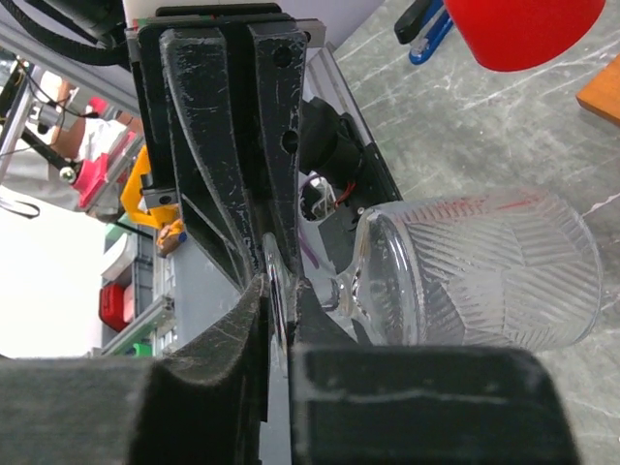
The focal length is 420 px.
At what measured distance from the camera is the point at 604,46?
42.3cm

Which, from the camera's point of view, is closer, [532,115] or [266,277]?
[266,277]

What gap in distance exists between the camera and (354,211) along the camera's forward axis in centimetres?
56.9

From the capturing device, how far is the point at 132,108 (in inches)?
28.98

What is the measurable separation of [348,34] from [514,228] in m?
0.693

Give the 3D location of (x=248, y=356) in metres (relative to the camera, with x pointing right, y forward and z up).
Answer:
(-0.011, 0.076, -0.023)

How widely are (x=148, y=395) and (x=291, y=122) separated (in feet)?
0.491

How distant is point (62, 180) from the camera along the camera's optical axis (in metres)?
1.364

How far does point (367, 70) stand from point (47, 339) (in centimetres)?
245.6

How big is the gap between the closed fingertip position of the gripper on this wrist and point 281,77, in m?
0.079

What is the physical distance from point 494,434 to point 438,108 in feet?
1.845

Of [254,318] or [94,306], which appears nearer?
[254,318]

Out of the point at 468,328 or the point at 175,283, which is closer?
the point at 468,328

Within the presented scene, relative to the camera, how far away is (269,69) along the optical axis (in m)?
0.157

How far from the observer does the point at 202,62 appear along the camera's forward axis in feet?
0.480

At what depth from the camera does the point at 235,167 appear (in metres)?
0.164

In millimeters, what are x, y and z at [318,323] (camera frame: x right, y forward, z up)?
(2, 95, -21)

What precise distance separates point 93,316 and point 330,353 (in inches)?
115.05

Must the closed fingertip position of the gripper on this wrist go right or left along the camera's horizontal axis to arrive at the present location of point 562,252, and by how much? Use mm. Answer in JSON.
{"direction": "right", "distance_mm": 98}

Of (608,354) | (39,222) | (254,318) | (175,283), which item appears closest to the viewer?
(254,318)

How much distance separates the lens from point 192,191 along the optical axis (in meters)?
0.191

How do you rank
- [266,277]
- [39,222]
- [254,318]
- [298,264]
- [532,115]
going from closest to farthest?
1. [254,318]
2. [266,277]
3. [298,264]
4. [532,115]
5. [39,222]

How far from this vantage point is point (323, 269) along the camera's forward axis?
0.579 metres

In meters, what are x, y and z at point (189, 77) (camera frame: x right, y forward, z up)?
(-0.043, 0.147, 0.055)

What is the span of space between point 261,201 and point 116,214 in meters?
1.605

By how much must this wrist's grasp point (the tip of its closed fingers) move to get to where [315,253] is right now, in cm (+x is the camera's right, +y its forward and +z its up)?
(1.6, 45.0, -1.2)

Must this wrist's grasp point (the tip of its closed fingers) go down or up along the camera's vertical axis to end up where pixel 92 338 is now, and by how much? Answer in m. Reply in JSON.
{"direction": "down", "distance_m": 0.621}
